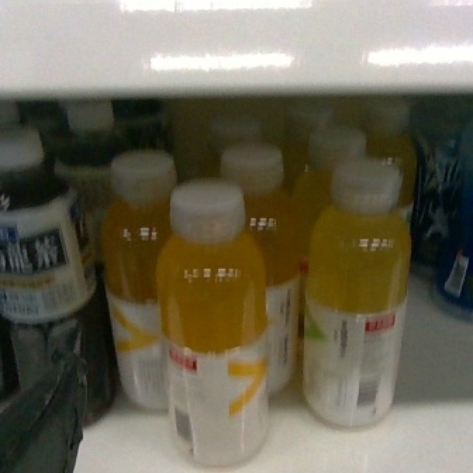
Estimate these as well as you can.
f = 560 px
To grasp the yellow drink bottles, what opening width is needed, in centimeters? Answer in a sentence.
I'd estimate 6.0cm.
